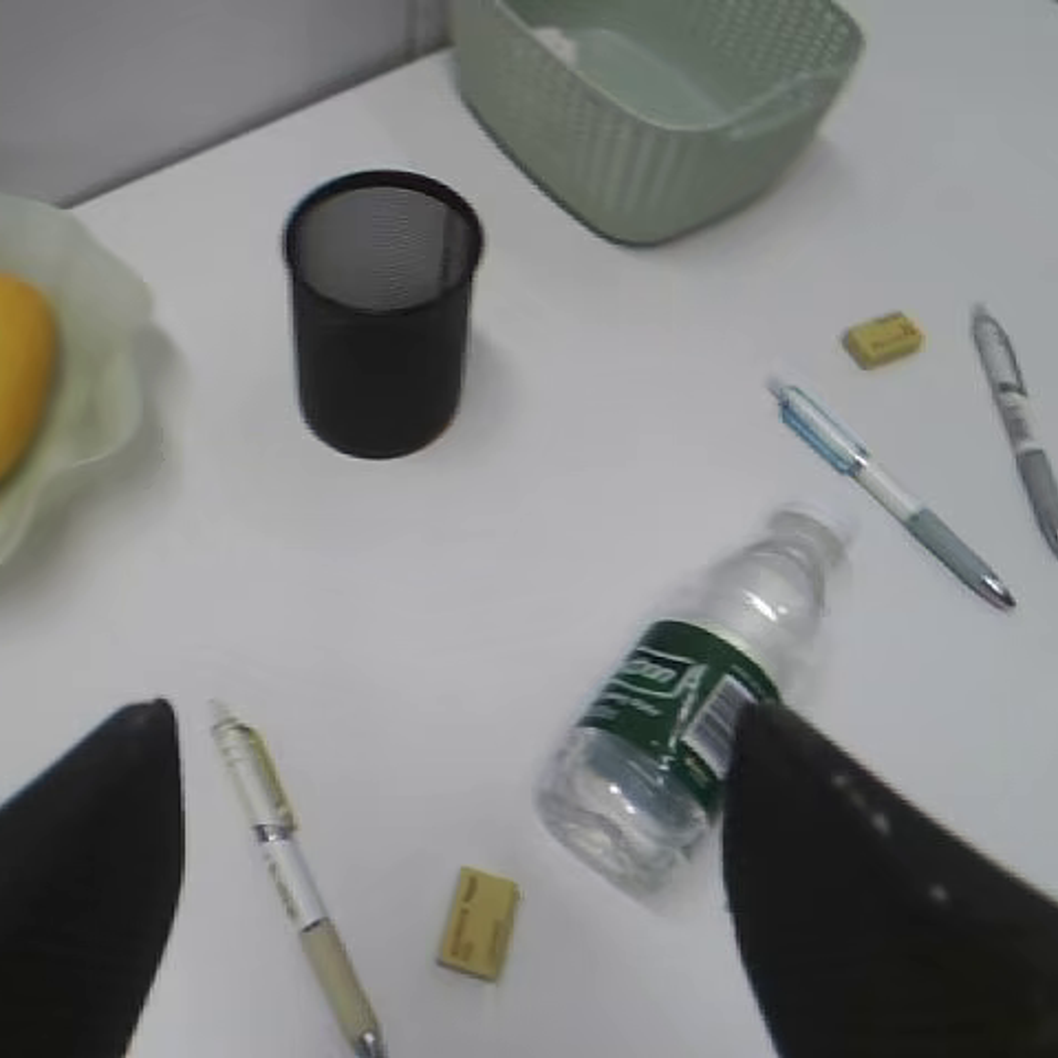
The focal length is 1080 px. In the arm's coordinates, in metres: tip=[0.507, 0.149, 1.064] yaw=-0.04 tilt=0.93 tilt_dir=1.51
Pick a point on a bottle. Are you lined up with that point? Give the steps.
Bottle: at (633, 781)
Where the gripper would land if lowered straight down: (401, 1049)
Error right in the image ≈ 0.075 m
Error up in the image ≈ 0.076 m
Image right, in the arm's axes = (cos(yaw), sin(yaw)) = (cos(-0.04), sin(-0.04)) = (0.999, -0.040)
Image up, in the arm's axes = (-sin(yaw), cos(yaw)) = (0.040, 0.999)
Move = error right × image right + error up × image up = 0.075 × (0.999, -0.040) + 0.076 × (0.040, 0.999) = (0.078, 0.073) m
Target = tip + move = (0.507, 0.149) + (0.078, 0.073) = (0.585, 0.222) m
Distance to move = √(0.078² + 0.073²) = 0.107 m
Lined up (within 0.02 m)? 0.107 ≥ 0.02, so no
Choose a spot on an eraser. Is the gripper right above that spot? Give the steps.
Eraser: at (486, 898)
Where the gripper would land if lowered straight down: (401, 1049)
Error right in the image ≈ 0.028 m
Error up in the image ≈ 0.046 m
Image right, in the arm's axes = (cos(yaw), sin(yaw)) = (cos(-0.04), sin(-0.04)) = (0.999, -0.040)
Image up, in the arm's axes = (-sin(yaw), cos(yaw)) = (0.040, 0.999)
Move = error right × image right + error up × image up = 0.028 × (0.999, -0.040) + 0.046 × (0.040, 0.999) = (0.030, 0.045) m
Target = tip + move = (0.507, 0.149) + (0.030, 0.045) = (0.537, 0.194) m
Distance to move = √(0.030² + 0.045²) = 0.054 m
Lined up (within 0.02 m)? 0.054 ≥ 0.02, so no
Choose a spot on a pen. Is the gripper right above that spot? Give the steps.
Pen: at (834, 441)
Where the gripper would land if lowered straight down: (401, 1049)
Error right in the image ≈ 0.190 m
Error up in the image ≈ 0.249 m
Image right, in the arm's axes = (cos(yaw), sin(yaw)) = (cos(-0.04), sin(-0.04)) = (0.999, -0.040)
Image up, in the arm's axes = (-sin(yaw), cos(yaw)) = (0.040, 0.999)
Move = error right × image right + error up × image up = 0.190 × (0.999, -0.040) + 0.249 × (0.040, 0.999) = (0.200, 0.241) m
Target = tip + move = (0.507, 0.149) + (0.200, 0.241) = (0.707, 0.390) m
Distance to move = √(0.200² + 0.241²) = 0.313 m
Lined up (within 0.02 m)? 0.313 ≥ 0.02, so no
